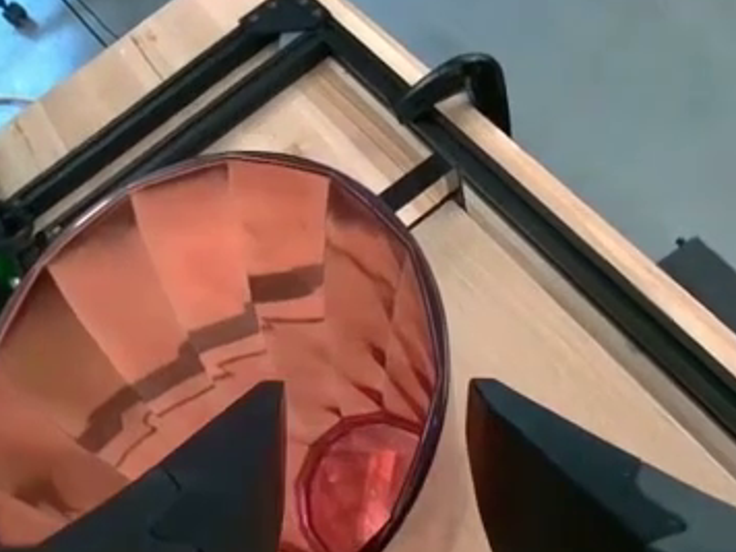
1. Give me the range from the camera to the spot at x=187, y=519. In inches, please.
The spot at x=187, y=519 sits about 2.4 in away.
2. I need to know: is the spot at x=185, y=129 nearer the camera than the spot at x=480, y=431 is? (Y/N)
N.
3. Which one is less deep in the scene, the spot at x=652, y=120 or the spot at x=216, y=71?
The spot at x=216, y=71 sits closer.
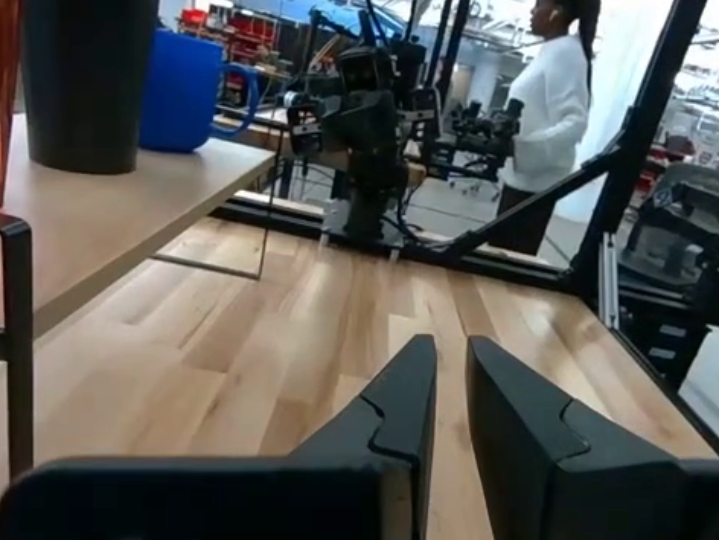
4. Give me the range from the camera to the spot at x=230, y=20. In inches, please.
The spot at x=230, y=20 sits about 153.7 in away.
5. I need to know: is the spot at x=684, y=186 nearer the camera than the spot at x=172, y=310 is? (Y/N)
N.
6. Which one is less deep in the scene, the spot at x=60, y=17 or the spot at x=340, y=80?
The spot at x=60, y=17 sits closer.
